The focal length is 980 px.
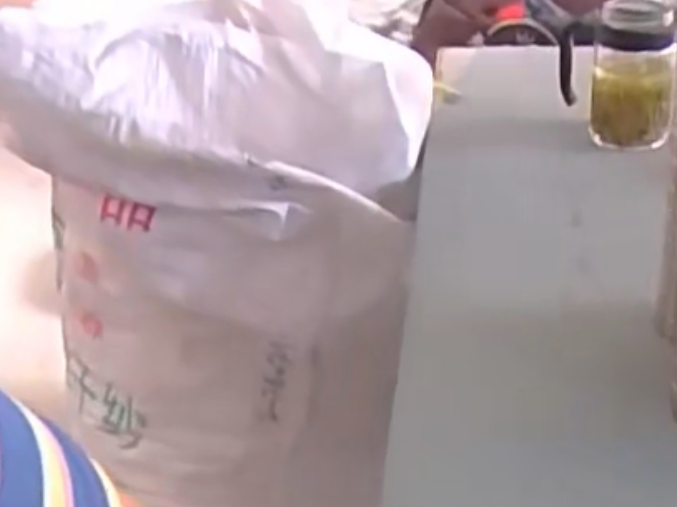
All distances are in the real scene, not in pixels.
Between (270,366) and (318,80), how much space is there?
0.280 m

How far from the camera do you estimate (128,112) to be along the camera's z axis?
909 mm

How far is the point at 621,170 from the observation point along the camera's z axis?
0.944 metres

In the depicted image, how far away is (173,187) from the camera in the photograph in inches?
35.71

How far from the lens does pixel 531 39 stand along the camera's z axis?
1.286m

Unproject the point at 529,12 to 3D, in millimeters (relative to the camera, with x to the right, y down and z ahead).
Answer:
(282, -358, 1429)

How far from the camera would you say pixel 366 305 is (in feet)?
3.144

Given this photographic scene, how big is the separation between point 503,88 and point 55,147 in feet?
1.669

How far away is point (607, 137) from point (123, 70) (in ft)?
1.557

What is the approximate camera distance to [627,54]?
0.931 meters

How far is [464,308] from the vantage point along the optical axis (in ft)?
2.412

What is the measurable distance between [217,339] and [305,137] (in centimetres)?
21.7

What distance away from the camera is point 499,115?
1.090 m

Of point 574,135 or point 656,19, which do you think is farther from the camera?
point 574,135

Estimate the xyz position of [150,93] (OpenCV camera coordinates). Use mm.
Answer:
(-168, -146, 928)

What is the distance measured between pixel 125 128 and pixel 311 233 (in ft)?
0.625

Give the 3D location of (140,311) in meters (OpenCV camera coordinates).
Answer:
(-0.193, 0.057, 1.013)

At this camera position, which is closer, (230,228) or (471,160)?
(230,228)

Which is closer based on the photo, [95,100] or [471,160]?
[95,100]

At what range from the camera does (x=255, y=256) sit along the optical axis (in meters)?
0.945

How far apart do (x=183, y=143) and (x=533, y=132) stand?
0.363 m
